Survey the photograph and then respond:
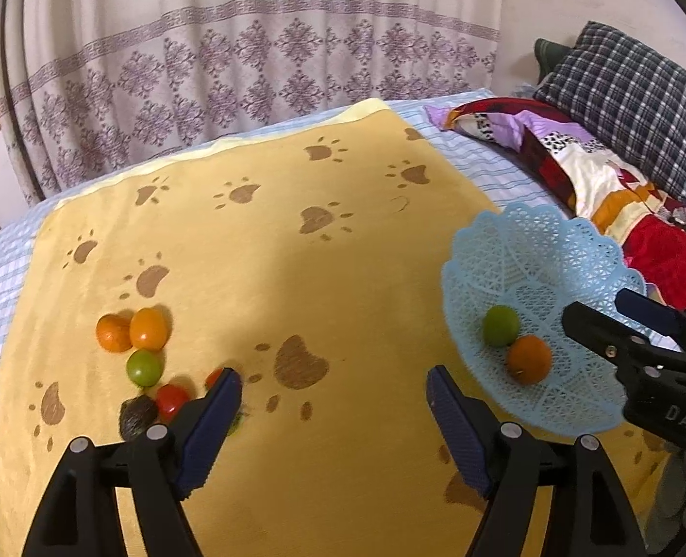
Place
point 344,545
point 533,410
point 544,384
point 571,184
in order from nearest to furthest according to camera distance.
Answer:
point 344,545
point 533,410
point 544,384
point 571,184

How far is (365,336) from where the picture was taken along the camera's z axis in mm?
228

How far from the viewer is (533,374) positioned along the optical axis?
17.9 cm

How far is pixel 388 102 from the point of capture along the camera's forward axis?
56.7 centimetres

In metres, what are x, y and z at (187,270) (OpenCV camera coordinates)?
(-0.157, -0.009, 0.273)

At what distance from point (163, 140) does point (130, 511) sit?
33.79 inches

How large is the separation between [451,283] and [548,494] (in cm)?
18.0

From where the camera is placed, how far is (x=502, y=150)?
18.17 inches

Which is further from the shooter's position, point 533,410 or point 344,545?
point 533,410

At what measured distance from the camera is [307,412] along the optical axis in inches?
7.52

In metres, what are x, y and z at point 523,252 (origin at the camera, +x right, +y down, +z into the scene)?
(0.177, -0.027, 0.255)

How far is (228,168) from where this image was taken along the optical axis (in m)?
0.392

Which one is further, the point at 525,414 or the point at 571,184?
the point at 571,184

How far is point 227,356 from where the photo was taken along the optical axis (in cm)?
21.8

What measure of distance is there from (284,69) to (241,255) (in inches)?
26.71

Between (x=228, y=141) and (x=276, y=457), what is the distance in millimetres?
465

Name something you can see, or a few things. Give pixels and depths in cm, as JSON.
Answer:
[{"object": "patterned curtain", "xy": [240, 78], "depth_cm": 60.2}, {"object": "yellow paw-print blanket", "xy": [337, 272], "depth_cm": 26.9}]

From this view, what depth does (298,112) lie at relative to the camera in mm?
756
